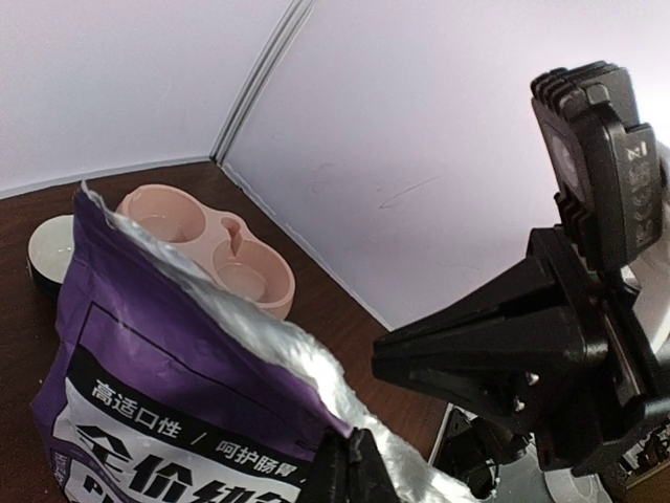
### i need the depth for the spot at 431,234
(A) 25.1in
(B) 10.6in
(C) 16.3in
A

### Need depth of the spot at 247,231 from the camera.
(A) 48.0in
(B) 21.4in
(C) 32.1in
B

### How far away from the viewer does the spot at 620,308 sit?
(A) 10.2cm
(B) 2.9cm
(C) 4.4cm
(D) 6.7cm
A

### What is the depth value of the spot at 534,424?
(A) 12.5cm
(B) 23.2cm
A

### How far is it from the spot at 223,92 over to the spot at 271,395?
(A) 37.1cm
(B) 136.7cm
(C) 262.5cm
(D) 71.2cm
D

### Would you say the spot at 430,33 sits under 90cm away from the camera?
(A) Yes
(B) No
A

